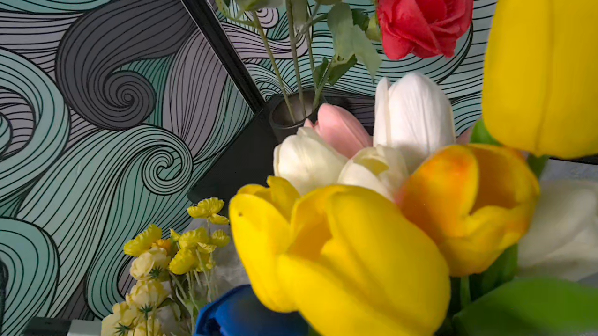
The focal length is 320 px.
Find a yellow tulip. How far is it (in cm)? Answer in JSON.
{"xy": [553, 41], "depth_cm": 6.7}
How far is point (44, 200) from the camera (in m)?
0.49
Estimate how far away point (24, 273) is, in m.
0.48
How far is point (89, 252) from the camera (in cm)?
55.0
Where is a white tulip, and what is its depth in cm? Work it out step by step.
Position in the image: (413, 107)
Opposite edges: (374, 126), (452, 118)
Size in pixels = sqrt((452 - 374)^2 + (126 - 118)^2) = 78 px
Real size: about 3.0 cm
Distance = focal length * real size / size in pixels = 320 * 3.0 / 78 = 12.3 cm
